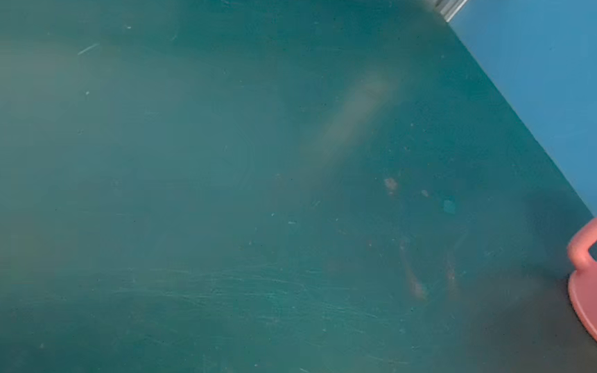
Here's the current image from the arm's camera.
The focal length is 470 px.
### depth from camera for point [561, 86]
Approximately 688 millimeters.

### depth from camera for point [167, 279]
Approximately 291 millimeters.

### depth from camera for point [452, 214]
Approximately 512 millimeters.

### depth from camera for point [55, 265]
Approximately 251 millimeters.

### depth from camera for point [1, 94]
Approximately 297 millimeters.

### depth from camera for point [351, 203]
Approximately 438 millimeters.

